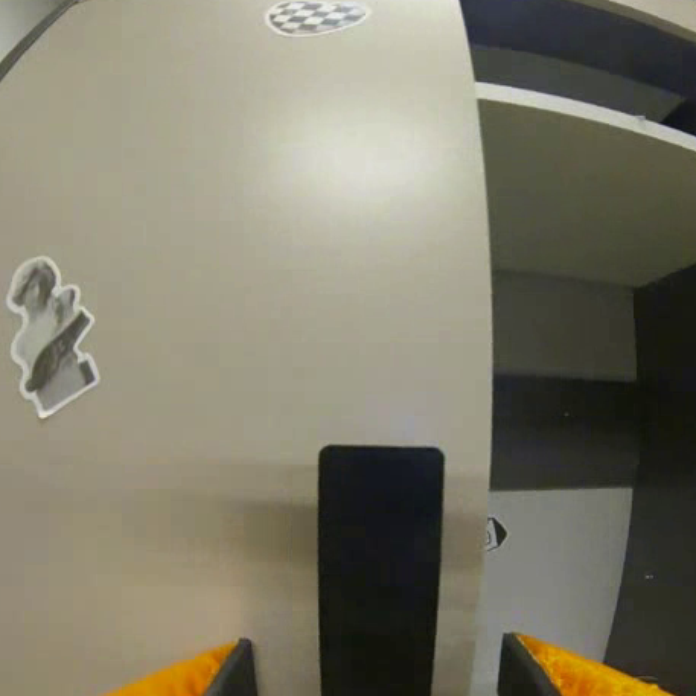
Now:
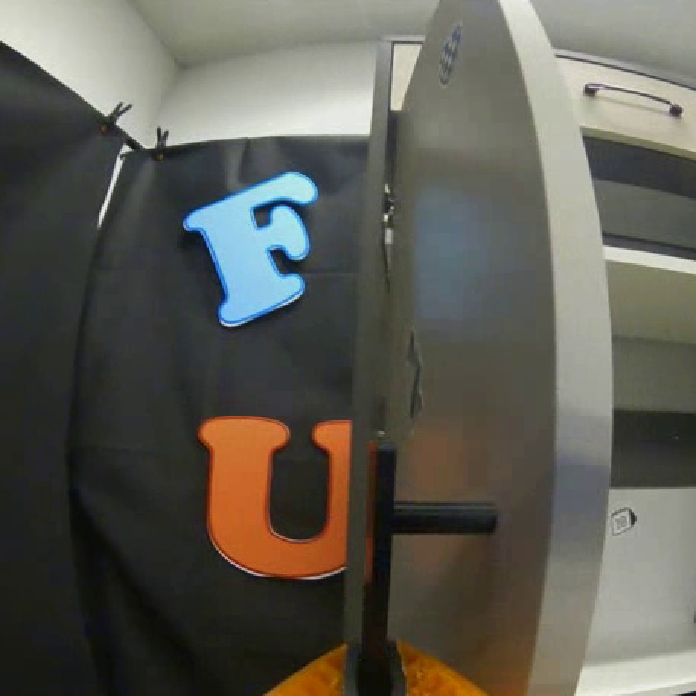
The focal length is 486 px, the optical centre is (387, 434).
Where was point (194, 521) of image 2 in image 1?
hidden
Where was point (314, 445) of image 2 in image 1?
hidden
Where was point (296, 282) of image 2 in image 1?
hidden
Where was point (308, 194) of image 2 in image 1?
hidden
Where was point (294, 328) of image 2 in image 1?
hidden
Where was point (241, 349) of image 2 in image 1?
hidden
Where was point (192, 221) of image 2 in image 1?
hidden
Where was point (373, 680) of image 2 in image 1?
on the gripper
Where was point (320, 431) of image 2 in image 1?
hidden
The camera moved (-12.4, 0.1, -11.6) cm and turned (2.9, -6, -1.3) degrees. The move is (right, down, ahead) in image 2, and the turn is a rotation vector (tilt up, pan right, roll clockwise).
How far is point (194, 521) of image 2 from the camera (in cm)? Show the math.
In image 1: hidden, so can't triangulate
Depth ≈ 66.1 cm
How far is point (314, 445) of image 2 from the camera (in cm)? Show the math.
In image 1: hidden, so can't triangulate
Depth ≈ 65.5 cm
